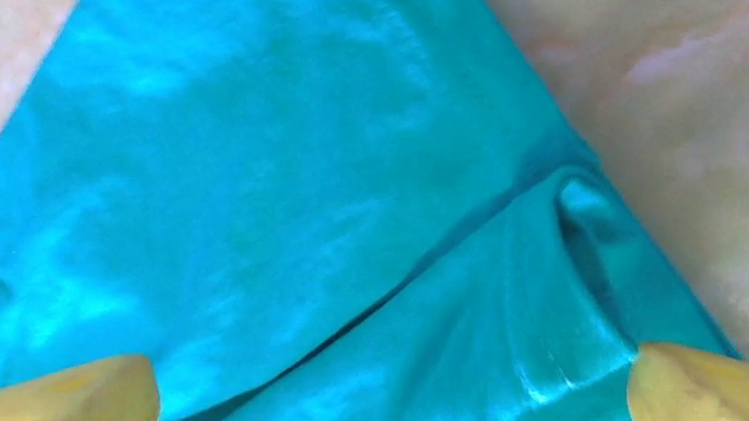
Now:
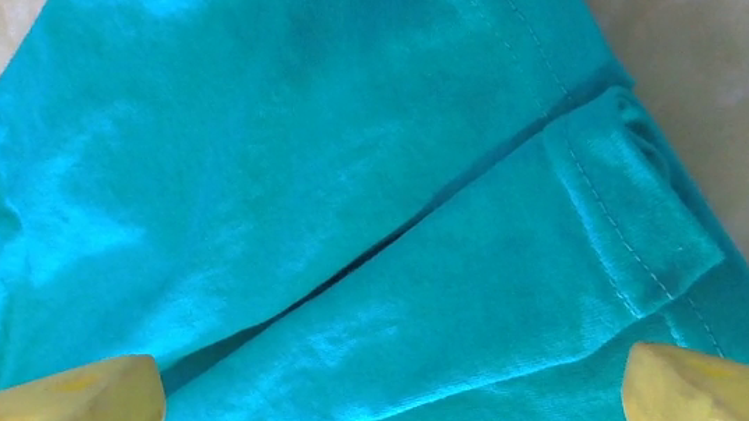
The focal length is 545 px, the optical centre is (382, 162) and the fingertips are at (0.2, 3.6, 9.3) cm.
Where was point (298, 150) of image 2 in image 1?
[283, 224]
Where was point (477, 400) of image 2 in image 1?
out of view
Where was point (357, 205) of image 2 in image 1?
[343, 277]
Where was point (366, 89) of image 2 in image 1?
[345, 167]
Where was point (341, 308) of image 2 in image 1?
[331, 373]
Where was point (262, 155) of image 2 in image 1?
[249, 229]
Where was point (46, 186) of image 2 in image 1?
[38, 256]
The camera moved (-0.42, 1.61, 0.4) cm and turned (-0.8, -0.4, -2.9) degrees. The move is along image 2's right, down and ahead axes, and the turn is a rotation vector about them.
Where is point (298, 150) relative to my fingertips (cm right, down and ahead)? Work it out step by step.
In image 1: (283, 224)
Lens distortion: small
With the camera's turn undone = (283, 224) rotated by (0.8, 0.4, 2.9) degrees = (284, 211)
Parallax in y = 211 - 150 = 61 px
Pixels from centre = 211 - 162 = 49 px
Depth = (focal length * move down - pixels from centre * move ahead) / parallax = (545 * 1.61 - 49 * 0.4) / 61 = (877.45 - 19.6) / 61 = 857.85 / 61 = 14.1 cm
Right of the camera = (x - centre x) * depth / focal length = (298 - 382) * 14.1 / 545 = -2.2 cm
Down from the camera = (y - centre y) * depth / focal length = (150 - 162) * 14.1 / 545 = -0.3 cm
Offset = (right, down, depth) - fingertips = (-2.2, -0.3, 14.1) - (0.2, 3.6, 9.3) = (-2.4, -3.9, 4.8) cm
Between the fingers? no
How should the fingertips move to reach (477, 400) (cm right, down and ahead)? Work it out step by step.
In image 1: out of view, so can't triangulate
Estimated depth ≈ 13.3 cm
Right of the camera = (x - centre x) * depth / focal length = (477 - 382) * 13.3 / 545 = 2.3 cm
Down from the camera = (y - centre y) * depth / focal length = (400 - 162) * 13.3 / 545 = 5.8 cm
Offset = (right, down, depth) - fingertips = (2.3, 5.8, 13.3) - (0.2, 3.6, 9.3) = (2.1, 2.2, 4.0) cm
Between the fingers? no
